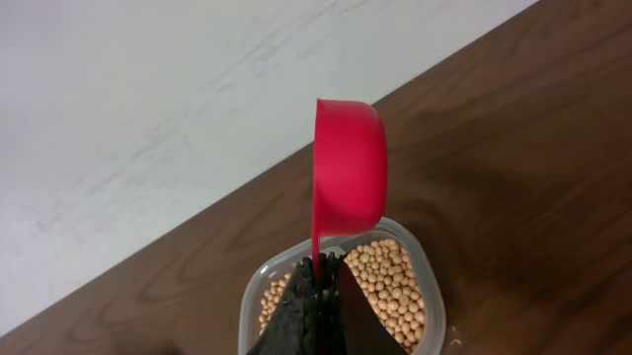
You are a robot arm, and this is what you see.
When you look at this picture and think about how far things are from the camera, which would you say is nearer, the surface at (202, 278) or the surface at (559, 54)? The surface at (559, 54)
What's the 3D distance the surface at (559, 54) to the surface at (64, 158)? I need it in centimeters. 62.6 centimeters
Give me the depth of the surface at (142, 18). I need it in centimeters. 34.4 centimeters
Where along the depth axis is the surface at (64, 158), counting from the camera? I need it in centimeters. 44.4 centimeters
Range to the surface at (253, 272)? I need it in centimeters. 40.0 centimeters
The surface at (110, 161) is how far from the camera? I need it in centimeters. 45.7 centimeters
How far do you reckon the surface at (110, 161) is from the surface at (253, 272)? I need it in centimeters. 26.5 centimeters
